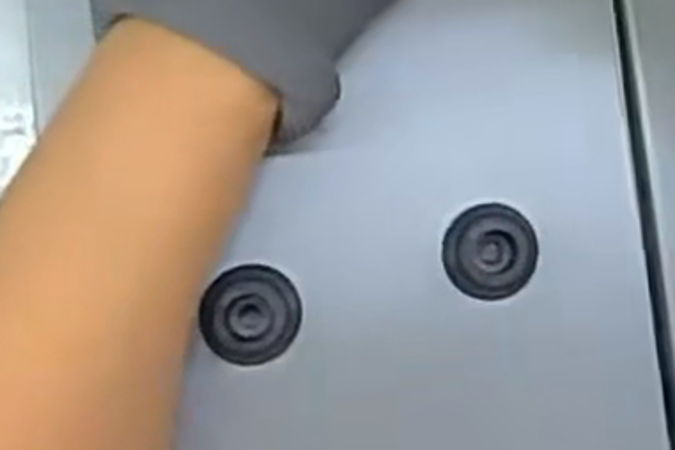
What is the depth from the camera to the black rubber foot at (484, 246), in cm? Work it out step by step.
Edge pixels: (490, 203), (490, 301)
True span parallel to the image plane ≈ 2.6 cm
Span in the image = 301 − 203 = 98 px
Focal length ≈ 1290 px
Distance from the camera = focal length × true span ÷ span in the image = 1290 × 2.6 ÷ 98 = 34.2 cm
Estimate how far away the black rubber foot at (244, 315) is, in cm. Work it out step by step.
Edge pixels: (198, 314), (302, 314)
True span parallel to the image plane ≈ 2.6 cm
Span in the image = 302 − 198 = 104 px
Distance from the camera = focal length × true span ÷ span in the image = 1290 × 2.6 ÷ 104 = 32.2 cm
